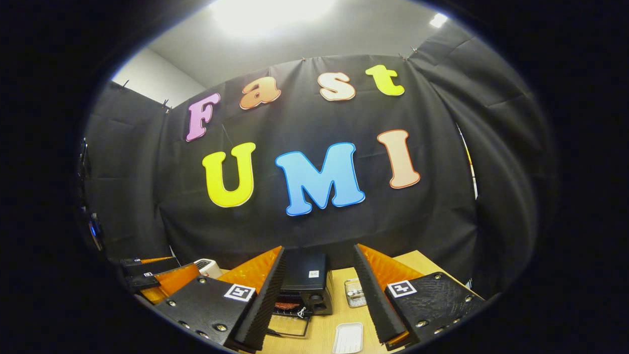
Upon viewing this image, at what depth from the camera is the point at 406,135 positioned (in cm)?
66.3

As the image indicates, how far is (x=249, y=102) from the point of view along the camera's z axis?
0.708 m

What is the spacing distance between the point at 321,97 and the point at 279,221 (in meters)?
0.686

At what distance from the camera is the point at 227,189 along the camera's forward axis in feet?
2.195

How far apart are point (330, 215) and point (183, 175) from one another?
2.654 feet

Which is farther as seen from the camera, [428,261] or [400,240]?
[400,240]

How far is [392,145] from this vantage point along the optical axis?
2.180 feet

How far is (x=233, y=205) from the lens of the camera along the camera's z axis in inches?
25.84

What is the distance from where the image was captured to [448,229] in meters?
0.575

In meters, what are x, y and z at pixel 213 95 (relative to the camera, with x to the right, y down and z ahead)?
(-0.624, -0.576, 0.728)

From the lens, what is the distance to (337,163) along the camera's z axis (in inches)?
26.36

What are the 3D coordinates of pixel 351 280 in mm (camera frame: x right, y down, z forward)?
(135, 420, 456)

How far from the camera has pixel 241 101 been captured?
716 mm

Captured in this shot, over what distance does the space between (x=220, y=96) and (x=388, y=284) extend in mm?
1092

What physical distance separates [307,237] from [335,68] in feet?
3.391

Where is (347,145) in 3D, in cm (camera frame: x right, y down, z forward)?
(14.2, -15.3, 67.5)

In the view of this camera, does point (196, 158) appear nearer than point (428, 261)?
No

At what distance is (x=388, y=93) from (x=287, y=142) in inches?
24.41

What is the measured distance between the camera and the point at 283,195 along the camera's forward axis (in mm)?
664

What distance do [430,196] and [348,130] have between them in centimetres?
53.4
